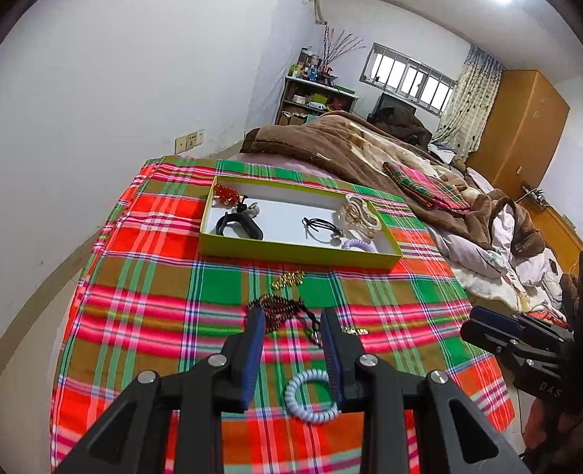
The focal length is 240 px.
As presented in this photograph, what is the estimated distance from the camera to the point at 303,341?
219 mm

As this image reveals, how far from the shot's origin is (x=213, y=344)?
193mm

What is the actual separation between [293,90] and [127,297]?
251.1cm

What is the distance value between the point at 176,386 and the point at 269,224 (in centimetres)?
29.1

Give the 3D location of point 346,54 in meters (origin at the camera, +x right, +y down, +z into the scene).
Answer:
(0.596, -2.038, 2.019)

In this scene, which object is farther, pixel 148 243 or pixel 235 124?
pixel 235 124

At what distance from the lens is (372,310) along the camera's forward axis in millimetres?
271

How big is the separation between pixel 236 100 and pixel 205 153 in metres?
0.444

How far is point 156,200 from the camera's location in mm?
321

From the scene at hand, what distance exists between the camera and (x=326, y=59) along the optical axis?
2084 millimetres

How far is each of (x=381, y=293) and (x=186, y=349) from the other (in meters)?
0.246

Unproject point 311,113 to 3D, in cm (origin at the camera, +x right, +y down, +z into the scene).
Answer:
(20.5, -127.8, 223.6)

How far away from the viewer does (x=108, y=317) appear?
0.563 ft

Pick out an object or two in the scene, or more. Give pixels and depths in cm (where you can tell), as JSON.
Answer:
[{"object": "yellow-green tray", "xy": [295, 254], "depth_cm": 28.7}, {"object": "plaid cloth", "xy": [147, 281], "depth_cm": 21.8}, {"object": "purple coil tie", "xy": [359, 246]}, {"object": "black hair tie", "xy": [318, 224]}, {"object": "pale blue coil tie", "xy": [310, 396]}, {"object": "brown blanket", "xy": [334, 141]}]

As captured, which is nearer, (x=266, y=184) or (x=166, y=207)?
(x=166, y=207)

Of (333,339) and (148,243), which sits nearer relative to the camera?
(333,339)

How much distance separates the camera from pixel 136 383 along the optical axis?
5.6cm

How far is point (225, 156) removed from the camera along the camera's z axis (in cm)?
162.9
